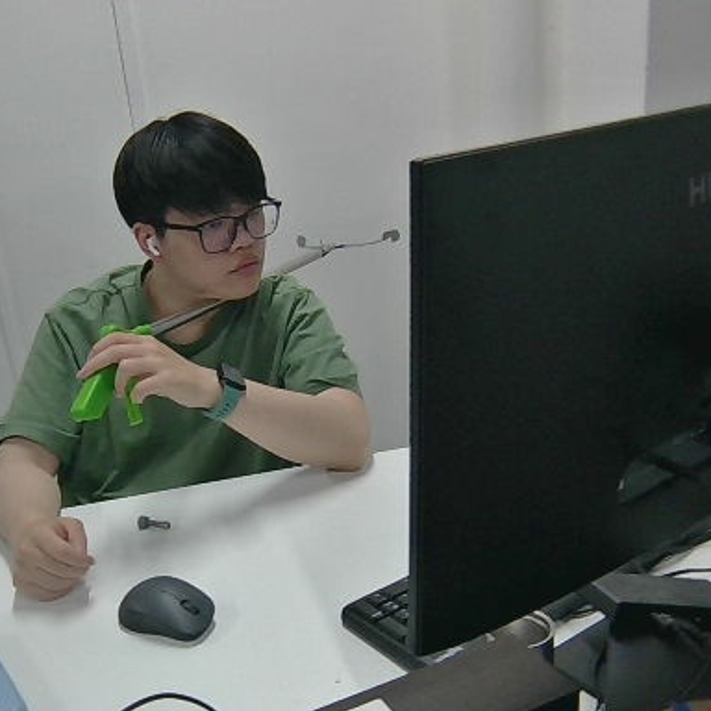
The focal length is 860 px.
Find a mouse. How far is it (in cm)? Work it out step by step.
Position in the image: (163, 606)
Edge pixels: (123, 598), (212, 615)
Size in pixels = sqrt((212 - 123)^2 + (615 - 598)^2) = 91 px
Actual size ≈ 9.5 cm
Depth = focal length * actual size / size in pixels = 860 * 9.5 / 91 = 89.8 cm
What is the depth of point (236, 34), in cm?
210.0
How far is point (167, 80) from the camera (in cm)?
210.9
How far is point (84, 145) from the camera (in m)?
2.129
